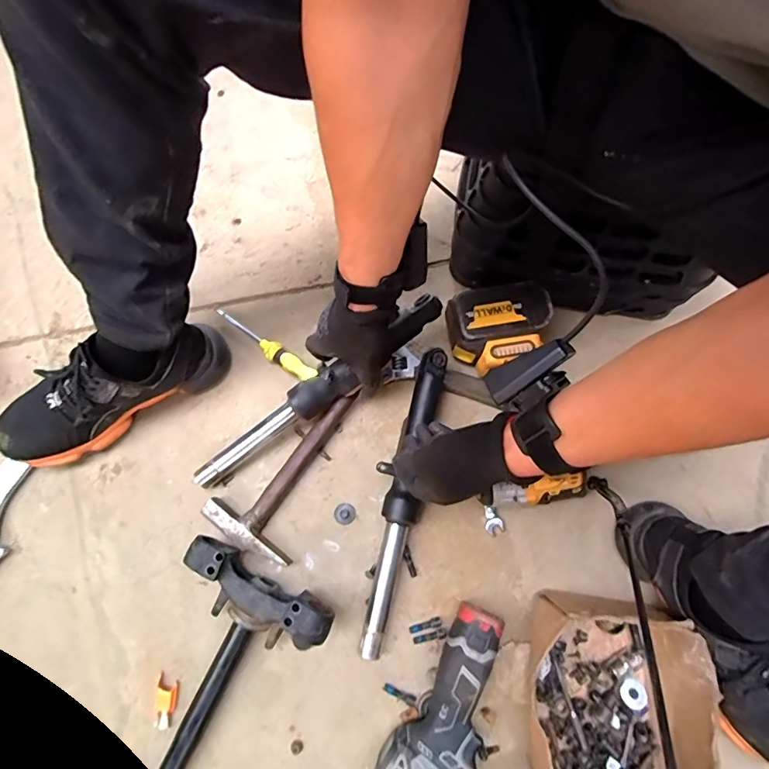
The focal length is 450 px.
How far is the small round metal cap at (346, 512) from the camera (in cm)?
55.2
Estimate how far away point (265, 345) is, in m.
0.59
